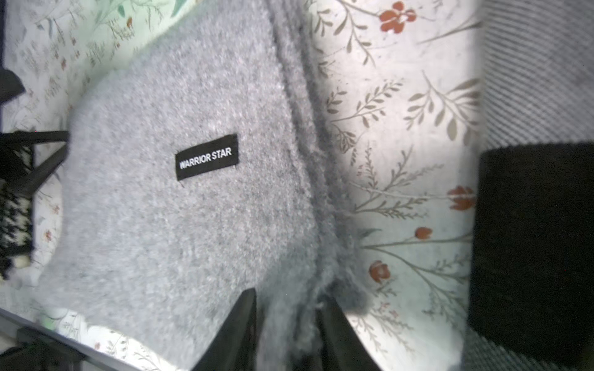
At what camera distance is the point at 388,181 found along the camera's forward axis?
0.126 meters

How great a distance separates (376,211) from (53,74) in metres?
0.536

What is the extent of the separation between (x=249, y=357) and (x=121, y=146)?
174mm

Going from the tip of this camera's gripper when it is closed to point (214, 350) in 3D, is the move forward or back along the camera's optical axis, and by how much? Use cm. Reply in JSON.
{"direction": "back", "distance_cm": 3.3}

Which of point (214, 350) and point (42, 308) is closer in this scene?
point (214, 350)

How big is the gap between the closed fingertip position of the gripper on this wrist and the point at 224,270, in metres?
0.052

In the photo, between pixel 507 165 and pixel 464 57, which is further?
pixel 464 57

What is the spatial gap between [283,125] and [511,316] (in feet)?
0.406

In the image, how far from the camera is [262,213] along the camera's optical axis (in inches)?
4.62

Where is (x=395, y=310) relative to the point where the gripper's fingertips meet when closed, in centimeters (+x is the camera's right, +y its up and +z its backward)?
(6.1, -1.9, -2.6)

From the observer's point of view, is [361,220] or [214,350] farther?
[361,220]

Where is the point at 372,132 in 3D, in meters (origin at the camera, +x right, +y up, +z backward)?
(0.052, 0.030, -0.131)

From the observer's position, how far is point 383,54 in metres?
0.131

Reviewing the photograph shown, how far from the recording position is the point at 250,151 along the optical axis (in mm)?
120

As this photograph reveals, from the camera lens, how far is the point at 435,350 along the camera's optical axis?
0.113 metres

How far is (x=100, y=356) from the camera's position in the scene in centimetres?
24.9

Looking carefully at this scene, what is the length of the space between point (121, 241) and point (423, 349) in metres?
0.222

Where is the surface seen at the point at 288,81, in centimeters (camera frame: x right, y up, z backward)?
(0.0, 5.2, -11.5)

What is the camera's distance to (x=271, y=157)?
0.375 feet

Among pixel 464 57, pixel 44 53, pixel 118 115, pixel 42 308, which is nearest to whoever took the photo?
pixel 464 57

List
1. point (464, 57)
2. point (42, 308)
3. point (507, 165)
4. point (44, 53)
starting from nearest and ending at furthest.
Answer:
point (507, 165) → point (464, 57) → point (42, 308) → point (44, 53)

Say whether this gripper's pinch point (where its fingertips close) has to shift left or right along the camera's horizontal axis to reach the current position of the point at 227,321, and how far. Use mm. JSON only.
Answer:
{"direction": "left", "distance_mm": 23}

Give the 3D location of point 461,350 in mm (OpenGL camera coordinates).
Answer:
(90, -82, -108)

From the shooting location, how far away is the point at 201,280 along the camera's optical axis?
0.134 meters

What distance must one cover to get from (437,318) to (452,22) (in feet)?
0.504

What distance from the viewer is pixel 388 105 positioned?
0.420ft

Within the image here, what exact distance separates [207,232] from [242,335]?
7.6 cm
